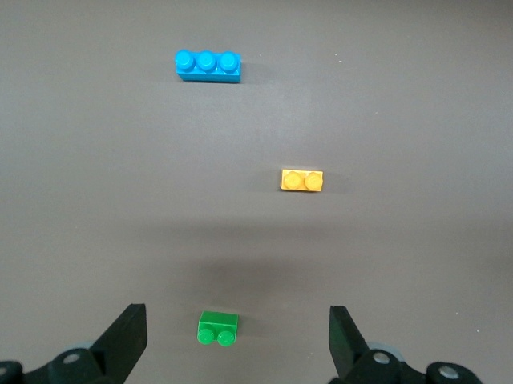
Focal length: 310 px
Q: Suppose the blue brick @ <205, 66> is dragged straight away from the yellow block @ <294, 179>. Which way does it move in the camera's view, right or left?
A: left
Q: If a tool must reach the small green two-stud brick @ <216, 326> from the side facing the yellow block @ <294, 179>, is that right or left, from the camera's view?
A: right
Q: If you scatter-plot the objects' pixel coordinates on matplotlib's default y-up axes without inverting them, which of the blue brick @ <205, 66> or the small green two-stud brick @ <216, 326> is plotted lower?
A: the blue brick
